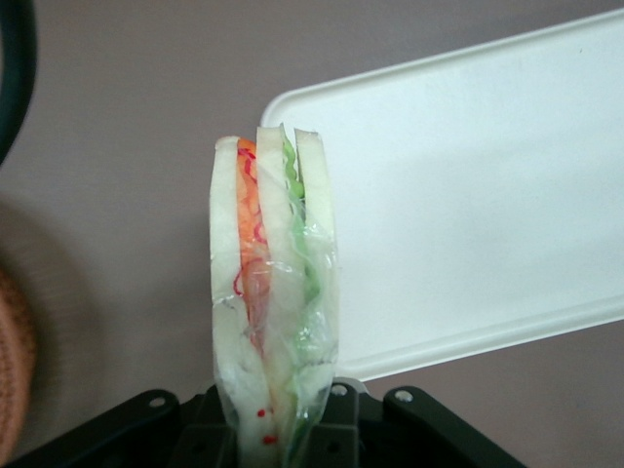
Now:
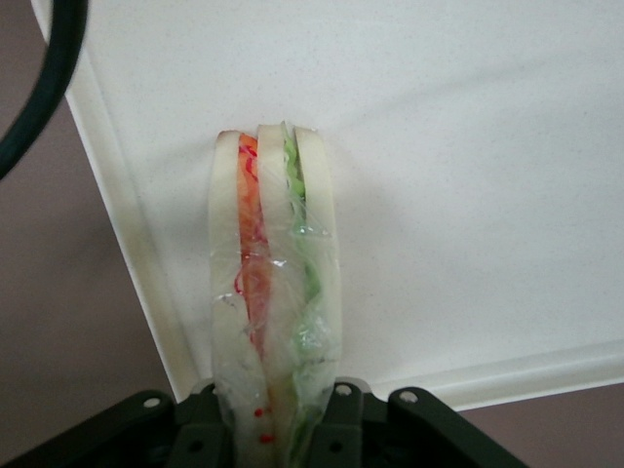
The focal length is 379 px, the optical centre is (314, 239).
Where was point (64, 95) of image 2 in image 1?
hidden
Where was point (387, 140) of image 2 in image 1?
[434, 194]
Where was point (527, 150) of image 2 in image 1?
[510, 196]
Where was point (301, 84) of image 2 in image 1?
[388, 166]
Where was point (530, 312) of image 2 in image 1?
[522, 290]
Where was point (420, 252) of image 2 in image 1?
[456, 255]
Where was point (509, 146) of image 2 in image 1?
[500, 195]
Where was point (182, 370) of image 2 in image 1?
hidden
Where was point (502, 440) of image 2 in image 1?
[514, 377]
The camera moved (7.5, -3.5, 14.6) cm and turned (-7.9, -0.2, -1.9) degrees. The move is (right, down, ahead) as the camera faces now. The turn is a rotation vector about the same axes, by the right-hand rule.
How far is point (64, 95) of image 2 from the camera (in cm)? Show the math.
In image 1: hidden, so can't triangulate
Depth by eye ≈ 17.6 cm
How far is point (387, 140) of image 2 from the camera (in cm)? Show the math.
In image 1: (434, 194)
Lens distortion: small
With the camera's turn undone = (434, 194) rotated by (7.9, 0.2, 1.9) degrees = (441, 144)
Parallax in x = 441 - 387 = 54 px
Pixels from centre = 441 - 314 = 127 px
Depth = (focal length × move right - pixels from centre × move ahead) / parallax = (379 × 7.5 - 127 × 14.6) / 54 = (2842.5 - 1854.2) / 54 = 988.3 / 54 = 18.3 cm
